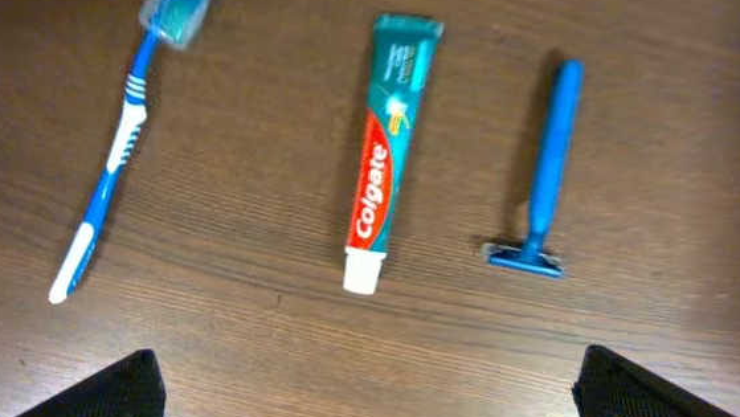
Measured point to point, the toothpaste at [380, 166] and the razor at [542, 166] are 8.5 cm apart.
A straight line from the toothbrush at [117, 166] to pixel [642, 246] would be 29.2 cm long.
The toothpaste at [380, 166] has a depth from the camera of 21.7 cm.
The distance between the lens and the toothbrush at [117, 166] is 22.7 cm.
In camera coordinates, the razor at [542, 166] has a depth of 22.4 cm.
